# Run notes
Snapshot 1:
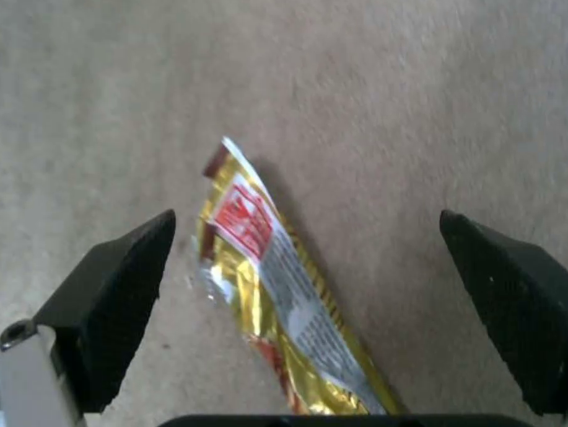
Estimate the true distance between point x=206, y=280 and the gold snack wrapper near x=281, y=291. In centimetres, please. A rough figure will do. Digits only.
6
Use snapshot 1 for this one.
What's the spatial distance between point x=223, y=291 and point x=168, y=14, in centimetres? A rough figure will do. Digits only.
16
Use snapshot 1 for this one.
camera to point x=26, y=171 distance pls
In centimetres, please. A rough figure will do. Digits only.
22
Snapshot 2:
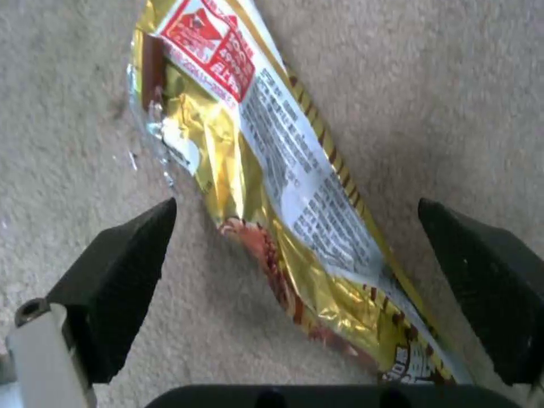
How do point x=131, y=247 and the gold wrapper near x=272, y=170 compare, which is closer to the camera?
point x=131, y=247
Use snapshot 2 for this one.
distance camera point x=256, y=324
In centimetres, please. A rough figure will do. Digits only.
14
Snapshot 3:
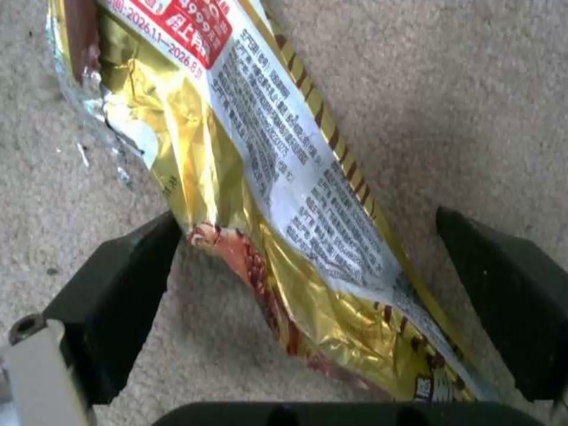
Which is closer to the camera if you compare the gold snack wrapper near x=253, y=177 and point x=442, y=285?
gold snack wrapper near x=253, y=177
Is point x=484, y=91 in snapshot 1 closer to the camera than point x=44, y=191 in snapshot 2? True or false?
false
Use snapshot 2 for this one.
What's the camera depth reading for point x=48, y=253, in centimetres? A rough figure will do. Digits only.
14
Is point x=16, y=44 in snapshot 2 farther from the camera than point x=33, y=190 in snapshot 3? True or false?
true
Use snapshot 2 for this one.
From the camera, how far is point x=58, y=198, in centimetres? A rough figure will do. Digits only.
14
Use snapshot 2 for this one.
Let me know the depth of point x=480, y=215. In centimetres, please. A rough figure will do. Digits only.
13
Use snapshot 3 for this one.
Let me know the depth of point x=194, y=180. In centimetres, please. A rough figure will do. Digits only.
8
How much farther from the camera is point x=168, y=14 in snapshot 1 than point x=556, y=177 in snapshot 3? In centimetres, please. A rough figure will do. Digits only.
10
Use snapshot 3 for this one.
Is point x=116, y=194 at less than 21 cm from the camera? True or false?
true
